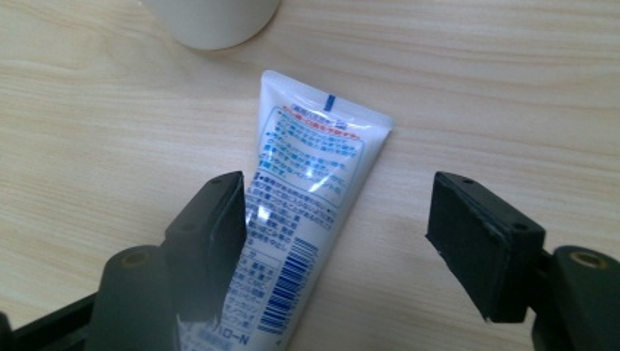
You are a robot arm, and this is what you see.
Let me know the depth of the tube seen at (304, 212). Report lengths in metres. Digits only.
0.117

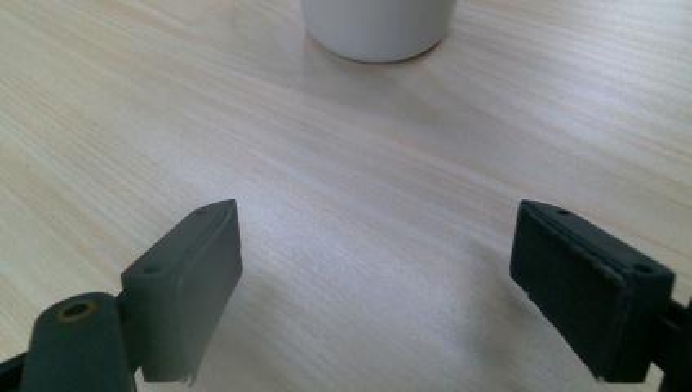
Let me know the depth of the white cup seen at (376, 28). Report lengths in metres. Digits only.
0.141

